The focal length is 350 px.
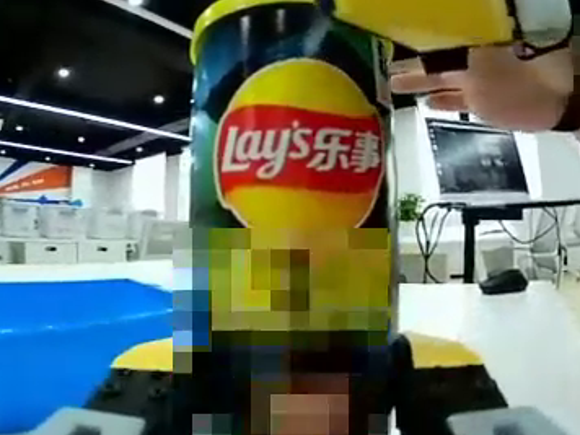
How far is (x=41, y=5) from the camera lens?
2198 millimetres

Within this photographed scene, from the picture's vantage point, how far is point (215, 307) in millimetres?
82

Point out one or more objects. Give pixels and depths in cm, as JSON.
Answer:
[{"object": "blue box", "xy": [43, 341], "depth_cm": 16.1}, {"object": "stand", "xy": [470, 241], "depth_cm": 83.8}]

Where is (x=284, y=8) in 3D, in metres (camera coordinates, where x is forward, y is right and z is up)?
(0.076, -0.002, 0.053)

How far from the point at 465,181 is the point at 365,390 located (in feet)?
2.834

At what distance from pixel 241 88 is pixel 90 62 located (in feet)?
14.946

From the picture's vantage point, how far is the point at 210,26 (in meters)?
0.085

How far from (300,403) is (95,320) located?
0.347 metres

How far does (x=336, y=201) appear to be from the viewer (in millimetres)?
79

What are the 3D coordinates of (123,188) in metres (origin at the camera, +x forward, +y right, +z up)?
(5.807, -3.100, 0.473)

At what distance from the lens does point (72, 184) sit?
5775 millimetres

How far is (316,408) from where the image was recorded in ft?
0.250

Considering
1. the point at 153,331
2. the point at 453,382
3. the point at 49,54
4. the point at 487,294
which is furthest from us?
the point at 49,54

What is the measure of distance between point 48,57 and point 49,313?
443.0 centimetres

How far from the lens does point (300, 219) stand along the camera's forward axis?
78 millimetres

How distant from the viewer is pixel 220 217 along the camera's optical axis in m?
0.082

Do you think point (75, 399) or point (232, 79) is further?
point (75, 399)

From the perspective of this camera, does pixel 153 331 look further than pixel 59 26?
No
